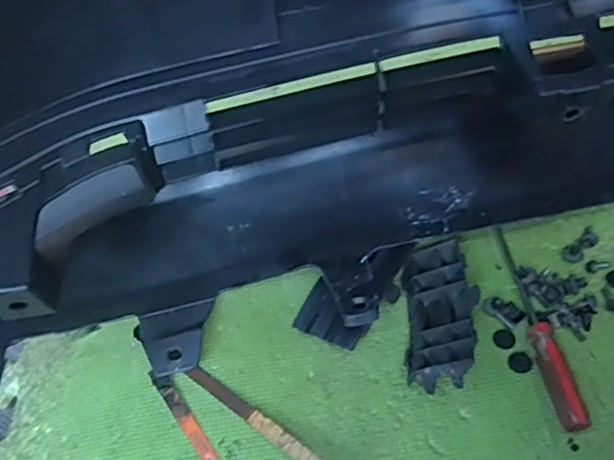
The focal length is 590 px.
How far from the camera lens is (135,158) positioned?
0.45 m

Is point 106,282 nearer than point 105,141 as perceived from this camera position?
No

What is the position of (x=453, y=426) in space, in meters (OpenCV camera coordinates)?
(0.121, 0.162, 0.472)

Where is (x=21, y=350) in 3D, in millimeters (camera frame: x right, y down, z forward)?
(-260, 111, 537)

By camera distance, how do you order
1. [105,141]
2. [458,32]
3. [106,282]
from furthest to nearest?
[106,282] > [458,32] > [105,141]

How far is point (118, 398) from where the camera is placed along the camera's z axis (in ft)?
1.59

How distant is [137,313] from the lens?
536 millimetres

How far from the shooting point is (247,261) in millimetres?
550

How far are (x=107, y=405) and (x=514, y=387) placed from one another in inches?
13.47

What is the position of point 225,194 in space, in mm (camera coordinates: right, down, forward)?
(-80, -34, 591)

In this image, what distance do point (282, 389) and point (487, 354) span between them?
0.18 meters

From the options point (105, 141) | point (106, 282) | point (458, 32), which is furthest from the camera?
point (106, 282)

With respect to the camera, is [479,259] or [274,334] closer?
[274,334]

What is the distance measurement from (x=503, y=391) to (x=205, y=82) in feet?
1.15

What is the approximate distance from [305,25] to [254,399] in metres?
0.32

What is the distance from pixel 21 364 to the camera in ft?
1.73

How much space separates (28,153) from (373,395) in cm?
32.6

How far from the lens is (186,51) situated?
18.98 inches

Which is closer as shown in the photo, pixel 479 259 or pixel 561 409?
pixel 561 409

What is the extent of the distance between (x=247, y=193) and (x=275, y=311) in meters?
0.13

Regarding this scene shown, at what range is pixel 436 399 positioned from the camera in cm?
48.6

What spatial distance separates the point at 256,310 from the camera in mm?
531

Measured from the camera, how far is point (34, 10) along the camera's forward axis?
16.63 inches
